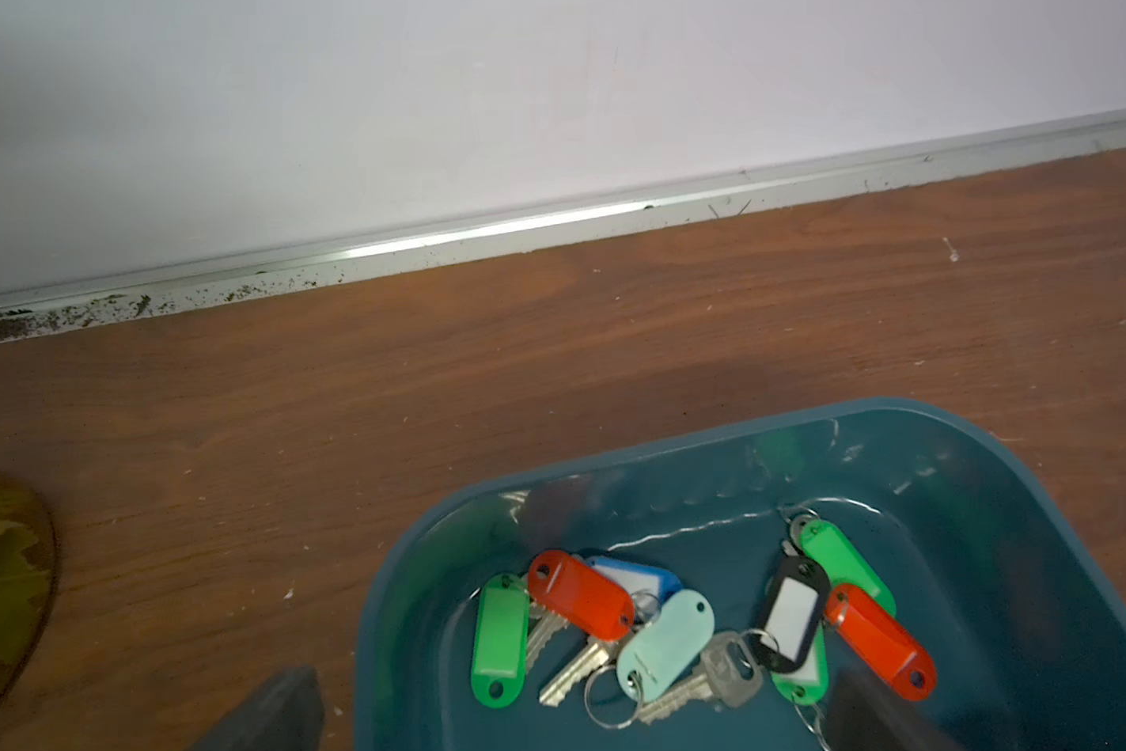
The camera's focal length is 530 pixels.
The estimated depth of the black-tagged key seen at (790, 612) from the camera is 0.225 m.
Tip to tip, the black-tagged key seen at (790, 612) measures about 0.047 m.
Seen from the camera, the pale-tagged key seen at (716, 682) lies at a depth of 0.216 m.
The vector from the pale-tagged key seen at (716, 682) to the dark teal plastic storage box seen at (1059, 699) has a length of 0.122 m.
